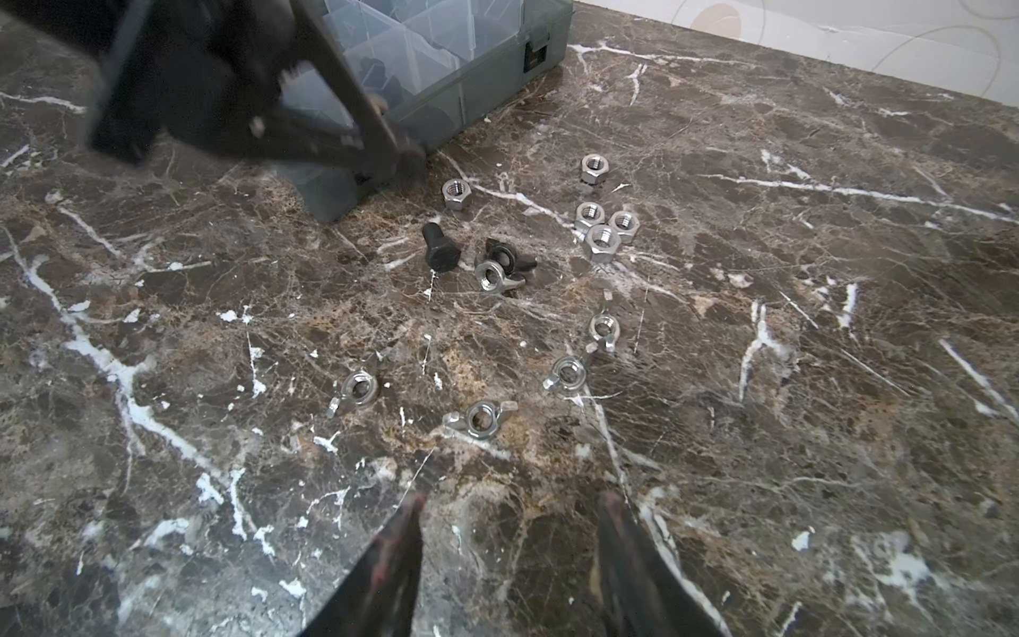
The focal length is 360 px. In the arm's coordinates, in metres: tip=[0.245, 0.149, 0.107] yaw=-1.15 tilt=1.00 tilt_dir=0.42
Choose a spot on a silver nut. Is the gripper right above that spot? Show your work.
Silver nut: at (603, 242)
Going straight down, the gripper lands at: (509, 531)
Gap right in the picture ~ 0.068 m
Gap up in the picture ~ 0.173 m
Picture right, in the arm's axes = (cos(yaw), sin(yaw)) = (cos(-1.15), sin(-1.15)) = (0.408, -0.913)
Picture up, in the arm's axes = (-sin(yaw), cos(yaw)) = (0.913, 0.408)
Move = gap right * picture right + gap up * picture up = 0.068 * (0.408, -0.913) + 0.173 * (0.913, 0.408) = (0.186, 0.008) m
New position = tip + move = (0.245, 0.149) + (0.186, 0.008) = (0.431, 0.157) m
Distance to move = sqrt(0.186**2 + 0.008**2) = 0.186 m
Lined up (within 0.02 m)? 0.186 >= 0.02, so no
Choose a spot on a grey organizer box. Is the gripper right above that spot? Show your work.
Grey organizer box: at (451, 80)
Going straight down, the gripper lands at: (509, 531)
Gap right in the picture ~ -0.046 m
Gap up in the picture ~ 0.277 m
Picture right, in the arm's axes = (cos(yaw), sin(yaw)) = (cos(-1.15), sin(-1.15)) = (0.408, -0.913)
Picture up, in the arm's axes = (-sin(yaw), cos(yaw)) = (0.913, 0.408)
Move = gap right * picture right + gap up * picture up = -0.046 * (0.408, -0.913) + 0.277 * (0.913, 0.408) = (0.234, 0.155) m
New position = tip + move = (0.245, 0.149) + (0.234, 0.155) = (0.479, 0.304) m
Distance to move = sqrt(0.234**2 + 0.155**2) = 0.281 m
Lined up (within 0.02 m)? 0.281 >= 0.02, so no
